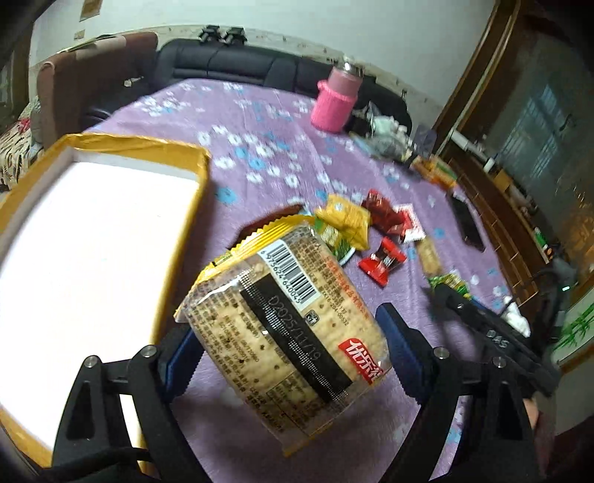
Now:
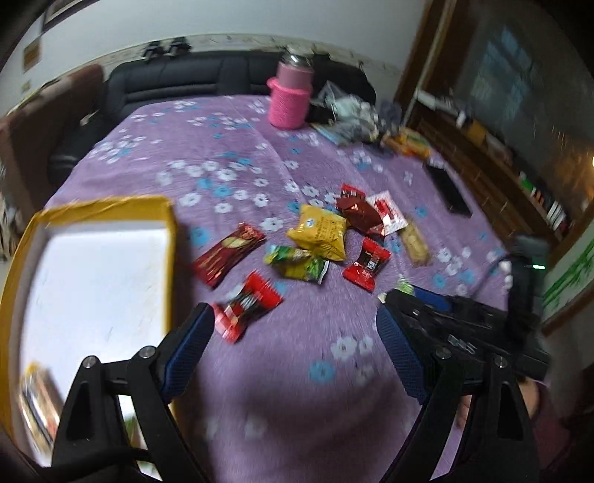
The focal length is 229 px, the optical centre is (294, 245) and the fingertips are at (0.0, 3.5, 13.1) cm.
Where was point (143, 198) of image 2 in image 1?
[183, 145]
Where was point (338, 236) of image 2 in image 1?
[363, 225]
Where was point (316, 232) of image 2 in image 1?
[344, 216]
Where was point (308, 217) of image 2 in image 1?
[337, 202]
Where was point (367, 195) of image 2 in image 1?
[392, 204]
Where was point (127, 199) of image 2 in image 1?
[167, 142]
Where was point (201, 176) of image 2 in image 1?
[240, 146]
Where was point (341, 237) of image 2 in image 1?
[366, 227]
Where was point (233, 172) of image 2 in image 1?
[270, 150]
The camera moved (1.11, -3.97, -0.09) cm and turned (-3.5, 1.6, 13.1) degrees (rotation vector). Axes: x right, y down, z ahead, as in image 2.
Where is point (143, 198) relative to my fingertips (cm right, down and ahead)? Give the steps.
Match in image 1: (183, 145)
Lens distortion: too large to triangulate
Estimated depth ≈ 19.9 cm
Right of the camera ≈ -15.9 cm
Down from the camera ≈ -4.8 cm
Offset = (right, down, depth) - fingertips = (-15.9, -4.8, 19.9) - (0.0, 3.5, 13.1) = (-15.9, -8.3, 6.8) cm
Between the fingers? no
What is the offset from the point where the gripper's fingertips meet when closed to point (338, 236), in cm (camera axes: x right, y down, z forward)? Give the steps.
Match in image 1: (363, 225)
Lens distortion: small
Corrected for the turn = (363, 225) rotated by (3.5, -1.6, -13.1) degrees = (349, 197)
Disparity in y = 197 - 236 = -39 px
Pixels from centre = 197 - 245 = -48 px
Depth = (focal length × move down - pixels from centre × move ahead) / disparity = (229 × (-3.97) - (-48) × (-0.09)) / (-39) = (-909.13 - 4.32) / (-39) = -913.45 / (-39) = 23.4 cm
Right of the camera = (x - centre x) × depth / focal length = (338 - 294) × 23.4 / 229 = 4.5 cm
Down from the camera = (y - centre y) × depth / focal length = (236 - 245) × 23.4 / 229 = -0.9 cm
Offset = (right, down, depth) - fingertips = (4.5, -0.9, 23.4) - (0.0, 3.5, 13.1) = (4.5, -4.4, 10.3) cm
Between the fingers? no
